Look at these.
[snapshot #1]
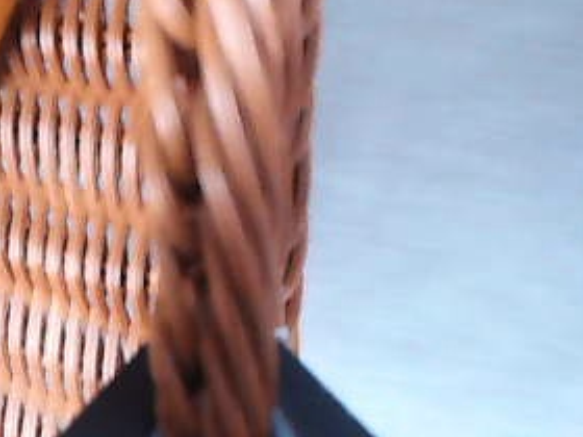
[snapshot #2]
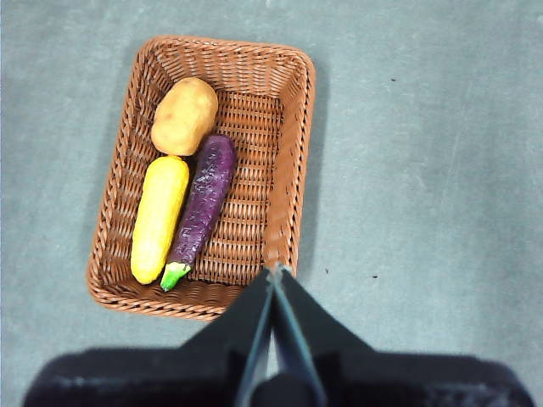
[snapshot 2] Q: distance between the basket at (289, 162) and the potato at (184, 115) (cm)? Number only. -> 11.9
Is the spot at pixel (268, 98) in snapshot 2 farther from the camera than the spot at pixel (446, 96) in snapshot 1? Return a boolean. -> true
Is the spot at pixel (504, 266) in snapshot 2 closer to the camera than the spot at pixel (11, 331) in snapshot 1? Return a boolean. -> false
